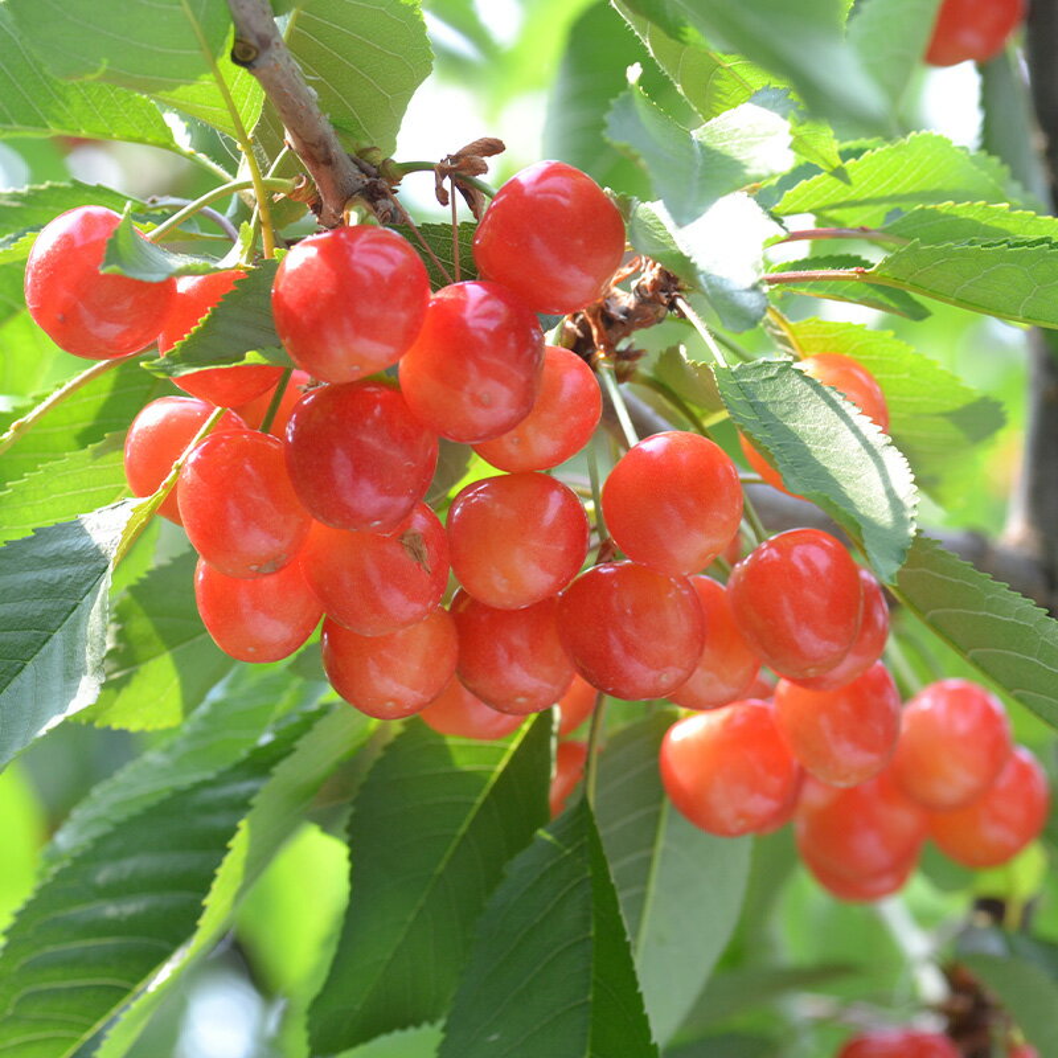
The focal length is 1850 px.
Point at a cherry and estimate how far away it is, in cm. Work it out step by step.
Pixel: (474, 363)
Opposite edges: (454, 439), (495, 283)
Apparent size = √((495 − 454)² + (439 − 283)²) = 161 px
Physical size ≈ 2.0 cm
Depth = focal length × physical size ÷ apparent size = 1850 × 2.0 ÷ 161 = 23.0 cm
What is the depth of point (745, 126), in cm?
22.6
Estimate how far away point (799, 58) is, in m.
0.171
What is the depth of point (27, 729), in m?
0.232
